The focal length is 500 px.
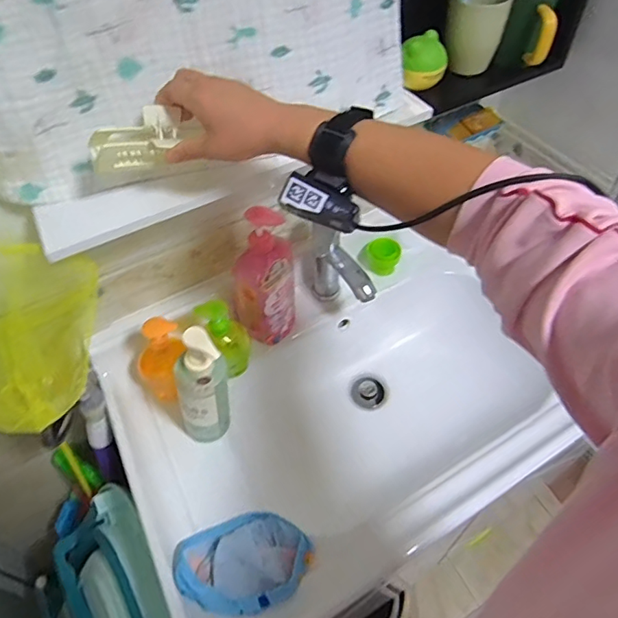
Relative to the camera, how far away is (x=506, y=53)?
0.66 metres

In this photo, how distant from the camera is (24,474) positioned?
114.1cm

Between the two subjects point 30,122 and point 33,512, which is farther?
point 33,512

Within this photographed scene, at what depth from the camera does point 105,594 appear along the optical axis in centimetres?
78.8

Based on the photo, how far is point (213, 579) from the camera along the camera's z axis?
0.65 metres

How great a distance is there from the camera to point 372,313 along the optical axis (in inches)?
36.95

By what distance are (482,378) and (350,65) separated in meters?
0.59

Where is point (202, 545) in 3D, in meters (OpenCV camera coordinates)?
(-0.134, 0.289, 0.678)

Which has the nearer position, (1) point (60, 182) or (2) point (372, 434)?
(1) point (60, 182)

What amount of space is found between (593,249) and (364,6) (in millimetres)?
414

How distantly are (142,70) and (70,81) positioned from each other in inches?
2.86

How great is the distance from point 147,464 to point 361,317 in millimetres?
435

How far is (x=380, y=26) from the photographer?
1.865 ft

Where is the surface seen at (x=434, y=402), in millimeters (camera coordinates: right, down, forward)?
(225, 160, 947)

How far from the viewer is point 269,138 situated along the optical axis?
0.43 m

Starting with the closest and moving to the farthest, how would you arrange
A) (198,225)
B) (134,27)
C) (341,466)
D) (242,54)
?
(134,27) → (242,54) → (198,225) → (341,466)

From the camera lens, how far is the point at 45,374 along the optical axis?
0.66 metres

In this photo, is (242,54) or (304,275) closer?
(242,54)

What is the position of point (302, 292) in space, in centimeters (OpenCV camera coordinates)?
(-1.3, -3.6, 91.3)

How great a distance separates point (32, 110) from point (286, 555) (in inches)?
23.27

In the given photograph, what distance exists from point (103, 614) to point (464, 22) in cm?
98.4

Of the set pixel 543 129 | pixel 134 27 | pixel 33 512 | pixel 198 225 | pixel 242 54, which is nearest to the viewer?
pixel 134 27

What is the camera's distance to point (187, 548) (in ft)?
2.19
